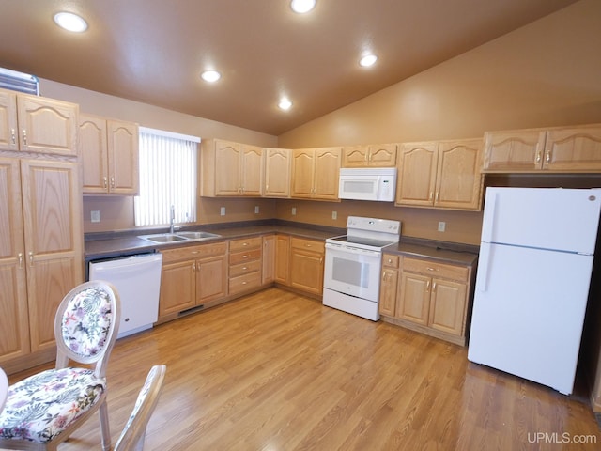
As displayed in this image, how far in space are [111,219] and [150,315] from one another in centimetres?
111

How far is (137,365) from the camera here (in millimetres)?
2432

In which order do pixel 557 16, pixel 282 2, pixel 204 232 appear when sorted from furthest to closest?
pixel 204 232 → pixel 557 16 → pixel 282 2

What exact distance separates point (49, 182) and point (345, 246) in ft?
9.39

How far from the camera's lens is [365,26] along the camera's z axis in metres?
2.46

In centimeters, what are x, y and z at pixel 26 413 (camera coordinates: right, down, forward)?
(-119, 82, 129)

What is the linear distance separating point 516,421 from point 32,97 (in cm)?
406

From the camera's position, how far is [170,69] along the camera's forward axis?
272 centimetres

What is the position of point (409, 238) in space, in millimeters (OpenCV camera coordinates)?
(1376, 160, 3709)

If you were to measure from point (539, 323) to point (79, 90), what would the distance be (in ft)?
14.8

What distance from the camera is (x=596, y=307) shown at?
2.45m

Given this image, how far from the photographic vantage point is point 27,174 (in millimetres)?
2105

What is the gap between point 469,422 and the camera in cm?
198

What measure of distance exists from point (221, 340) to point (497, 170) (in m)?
3.07

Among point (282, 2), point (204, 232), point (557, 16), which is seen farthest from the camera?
point (204, 232)

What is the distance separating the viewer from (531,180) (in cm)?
288

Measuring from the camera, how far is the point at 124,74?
8.85 feet

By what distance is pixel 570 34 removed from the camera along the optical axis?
103 inches

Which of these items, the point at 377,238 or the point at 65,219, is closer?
the point at 65,219

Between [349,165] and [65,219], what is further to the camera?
[349,165]

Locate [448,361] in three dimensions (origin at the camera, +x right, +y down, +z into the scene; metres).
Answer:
(1.36, 1.25, 2.71)

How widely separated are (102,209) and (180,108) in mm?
1458

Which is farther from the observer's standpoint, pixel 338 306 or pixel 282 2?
pixel 338 306
